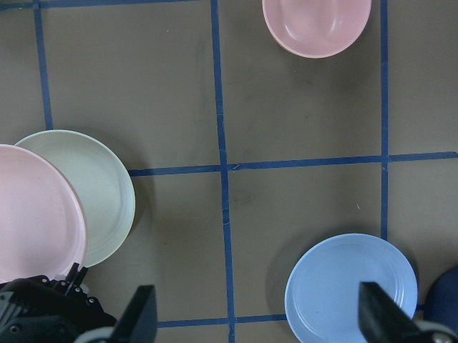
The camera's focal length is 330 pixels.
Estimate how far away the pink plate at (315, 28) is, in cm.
41.7
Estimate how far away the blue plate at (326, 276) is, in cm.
49.5
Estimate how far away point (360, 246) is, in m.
0.498
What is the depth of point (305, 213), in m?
0.500
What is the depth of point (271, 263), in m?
0.507
